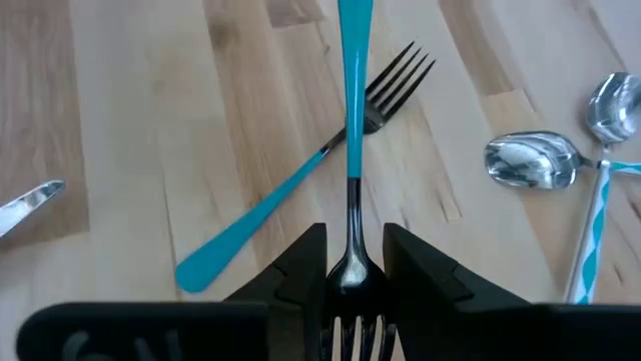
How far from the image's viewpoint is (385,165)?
212 mm

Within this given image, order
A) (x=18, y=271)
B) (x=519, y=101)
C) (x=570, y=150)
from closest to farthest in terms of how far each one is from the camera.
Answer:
(x=18, y=271), (x=570, y=150), (x=519, y=101)

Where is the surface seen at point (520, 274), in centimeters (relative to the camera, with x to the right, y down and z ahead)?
(12.0, 5.8, 20.1)

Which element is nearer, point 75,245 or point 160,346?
point 160,346

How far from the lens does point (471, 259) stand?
0.659 feet

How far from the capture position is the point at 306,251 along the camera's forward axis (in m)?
0.082

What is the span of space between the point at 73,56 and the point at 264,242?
0.178 metres

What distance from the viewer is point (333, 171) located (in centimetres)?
20.8

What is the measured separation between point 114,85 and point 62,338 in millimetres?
220

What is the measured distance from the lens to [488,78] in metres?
0.239

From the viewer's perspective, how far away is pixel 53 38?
0.706 ft

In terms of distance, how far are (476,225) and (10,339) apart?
0.266 m

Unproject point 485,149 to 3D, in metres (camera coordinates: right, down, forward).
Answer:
(0.109, -0.021, 0.223)

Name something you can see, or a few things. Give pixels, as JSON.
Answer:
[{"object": "teal-handled fork", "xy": [350, 150]}]

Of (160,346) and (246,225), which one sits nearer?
(160,346)

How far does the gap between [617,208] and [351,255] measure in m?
0.227

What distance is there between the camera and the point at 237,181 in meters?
0.201

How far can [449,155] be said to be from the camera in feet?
0.718
